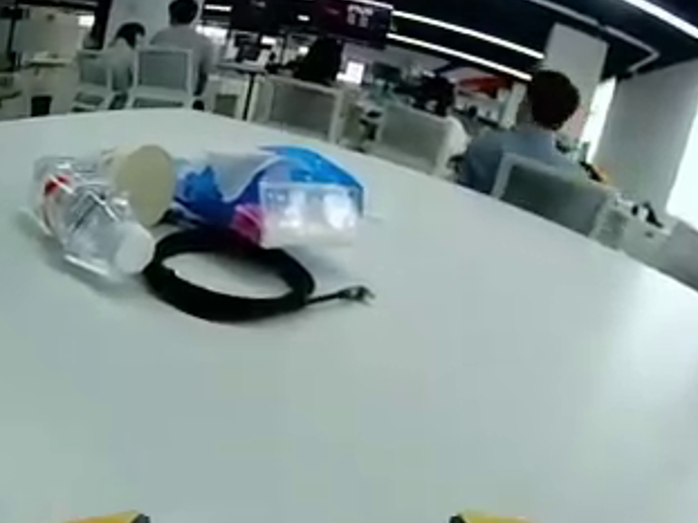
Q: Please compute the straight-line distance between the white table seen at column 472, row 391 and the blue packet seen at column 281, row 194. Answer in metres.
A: 0.20 meters
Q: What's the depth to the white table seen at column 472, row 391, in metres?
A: 0.30 meters
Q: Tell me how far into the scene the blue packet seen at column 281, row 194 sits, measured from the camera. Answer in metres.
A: 0.35 meters
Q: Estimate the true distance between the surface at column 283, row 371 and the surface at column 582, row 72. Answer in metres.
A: 6.30 meters
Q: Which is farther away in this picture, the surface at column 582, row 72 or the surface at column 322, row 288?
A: The surface at column 582, row 72
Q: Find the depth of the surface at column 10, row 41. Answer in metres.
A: 4.47 meters
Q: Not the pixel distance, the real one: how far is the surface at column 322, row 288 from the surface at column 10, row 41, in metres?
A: 6.55 meters
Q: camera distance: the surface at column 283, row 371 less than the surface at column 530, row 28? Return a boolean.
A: True
